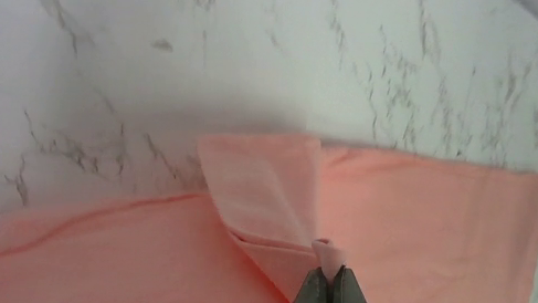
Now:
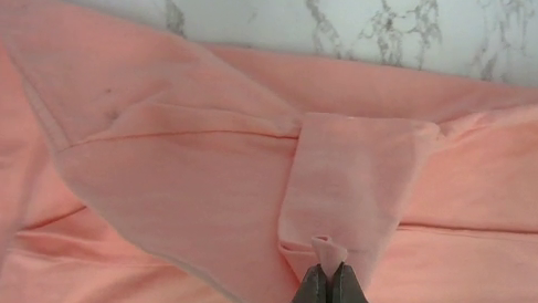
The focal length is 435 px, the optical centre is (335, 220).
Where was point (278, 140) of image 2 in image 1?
out of view
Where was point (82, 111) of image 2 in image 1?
out of view
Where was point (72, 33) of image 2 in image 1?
out of view
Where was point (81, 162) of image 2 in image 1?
out of view
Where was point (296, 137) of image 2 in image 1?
out of view
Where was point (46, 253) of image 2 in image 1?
out of view
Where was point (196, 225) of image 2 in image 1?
out of view
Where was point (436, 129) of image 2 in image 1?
out of view
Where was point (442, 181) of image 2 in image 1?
out of view
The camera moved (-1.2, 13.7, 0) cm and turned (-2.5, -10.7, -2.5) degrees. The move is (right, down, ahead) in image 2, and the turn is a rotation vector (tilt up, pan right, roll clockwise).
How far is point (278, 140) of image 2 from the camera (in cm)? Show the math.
Same point in image 1: out of view, so can't triangulate
Depth by eye ≈ 28.9 cm
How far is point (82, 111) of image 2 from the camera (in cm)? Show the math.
Same point in image 1: out of view, so can't triangulate
Depth by eye ≈ 24.2 cm
